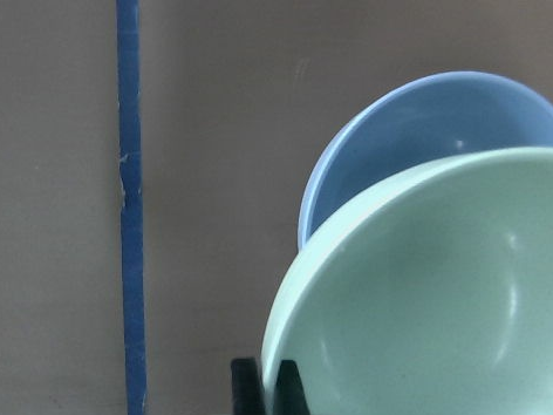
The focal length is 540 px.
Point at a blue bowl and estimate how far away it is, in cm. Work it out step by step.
Location: (448, 114)
Opposite edges: (308, 181), (545, 99)
Size in the image = √((545 - 308)² + (181 - 99)²) = 251 px
True size ≈ 10.4 cm
Depth = focal length × true size / size in the image = 540 × 10.4 / 251 = 22.4 cm
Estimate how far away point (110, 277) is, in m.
0.261
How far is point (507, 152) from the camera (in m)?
0.145
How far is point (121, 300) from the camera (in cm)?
26.4
